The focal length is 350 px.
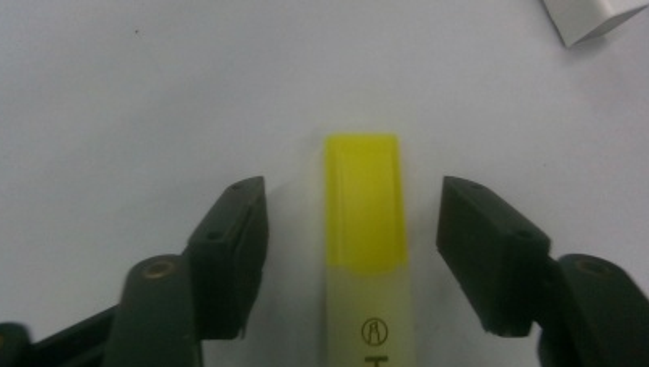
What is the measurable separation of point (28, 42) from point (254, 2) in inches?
3.11

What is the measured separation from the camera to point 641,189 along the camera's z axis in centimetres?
12.6

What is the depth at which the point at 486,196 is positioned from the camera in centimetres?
8.4

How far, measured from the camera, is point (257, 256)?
83 mm

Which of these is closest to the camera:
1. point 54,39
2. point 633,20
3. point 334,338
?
point 334,338

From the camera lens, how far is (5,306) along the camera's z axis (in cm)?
10.2

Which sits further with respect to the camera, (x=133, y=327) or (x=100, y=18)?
(x=100, y=18)

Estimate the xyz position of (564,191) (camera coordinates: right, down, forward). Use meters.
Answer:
(0.084, 0.003, 0.123)

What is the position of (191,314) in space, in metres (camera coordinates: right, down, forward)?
(-0.021, 0.020, 0.053)

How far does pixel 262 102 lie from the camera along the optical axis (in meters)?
0.120

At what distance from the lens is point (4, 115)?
0.368ft

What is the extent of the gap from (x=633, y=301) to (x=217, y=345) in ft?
0.324

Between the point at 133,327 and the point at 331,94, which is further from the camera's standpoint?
the point at 331,94

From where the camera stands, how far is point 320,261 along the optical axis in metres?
0.112

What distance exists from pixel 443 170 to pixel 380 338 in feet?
0.194

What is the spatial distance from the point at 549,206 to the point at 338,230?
0.077 m

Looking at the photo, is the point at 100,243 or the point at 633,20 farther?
the point at 633,20

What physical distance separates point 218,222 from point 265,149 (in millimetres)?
49

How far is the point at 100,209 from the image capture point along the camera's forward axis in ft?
0.359

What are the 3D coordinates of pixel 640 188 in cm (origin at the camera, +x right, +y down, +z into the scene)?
(11.3, 0.2, 12.6)

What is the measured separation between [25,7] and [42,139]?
5.0cm

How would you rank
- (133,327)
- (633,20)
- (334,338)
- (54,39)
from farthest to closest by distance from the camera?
(633,20) → (54,39) → (334,338) → (133,327)

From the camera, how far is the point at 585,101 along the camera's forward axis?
0.429 feet
